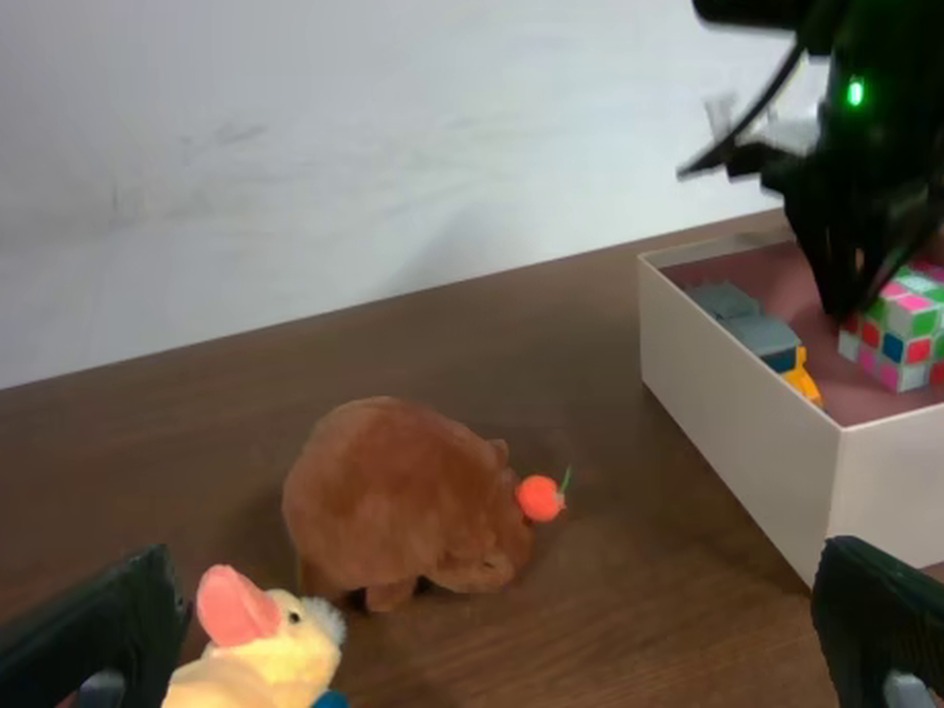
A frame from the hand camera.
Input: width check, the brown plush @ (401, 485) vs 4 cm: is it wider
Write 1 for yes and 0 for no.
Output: 1
